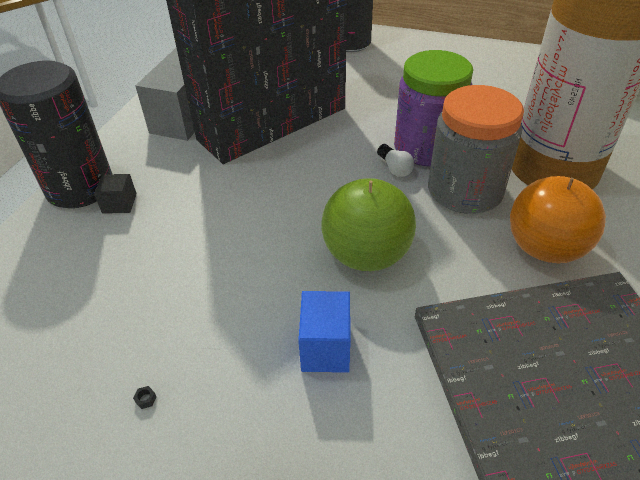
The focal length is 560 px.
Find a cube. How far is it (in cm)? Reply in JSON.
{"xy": [115, 193], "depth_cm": 50.9}
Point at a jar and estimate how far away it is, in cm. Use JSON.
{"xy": [426, 99], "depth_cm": 51.1}
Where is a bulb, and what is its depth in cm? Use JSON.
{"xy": [396, 160], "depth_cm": 54.0}
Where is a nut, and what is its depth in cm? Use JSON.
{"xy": [143, 392], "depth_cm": 39.1}
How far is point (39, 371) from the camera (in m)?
0.409
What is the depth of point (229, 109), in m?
0.541
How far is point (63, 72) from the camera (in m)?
0.472
